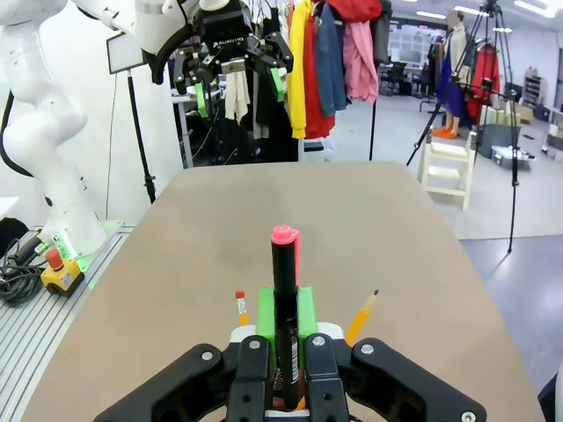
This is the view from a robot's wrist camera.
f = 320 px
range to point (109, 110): 1.4 m.
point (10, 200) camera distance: 0.9 m.
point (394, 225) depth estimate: 0.6 m.
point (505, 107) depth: 3.3 m.
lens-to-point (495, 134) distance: 3.2 m.
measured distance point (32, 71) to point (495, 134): 4.3 m.
